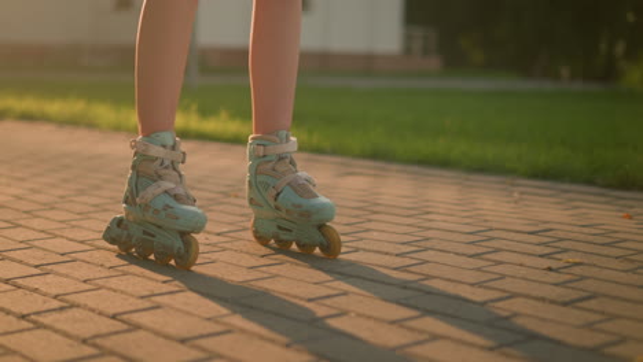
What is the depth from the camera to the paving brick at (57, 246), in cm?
336.5
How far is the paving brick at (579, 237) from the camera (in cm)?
373.6
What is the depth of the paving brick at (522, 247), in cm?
348.8
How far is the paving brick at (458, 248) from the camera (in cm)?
347.3
